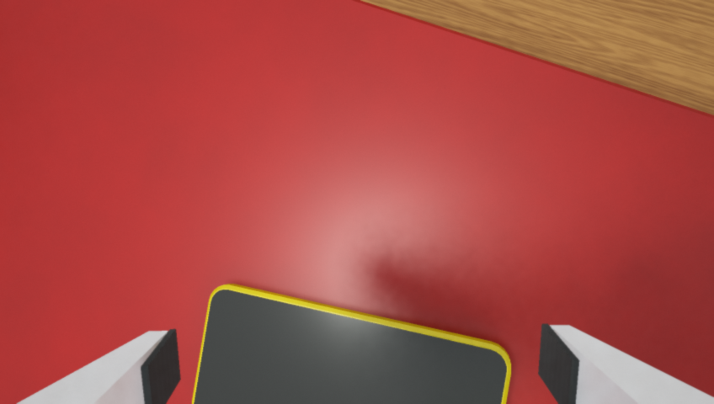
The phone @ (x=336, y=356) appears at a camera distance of 232 mm.
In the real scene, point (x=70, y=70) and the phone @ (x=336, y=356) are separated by 219 mm, point to point.
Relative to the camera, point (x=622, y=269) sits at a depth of 212 mm.
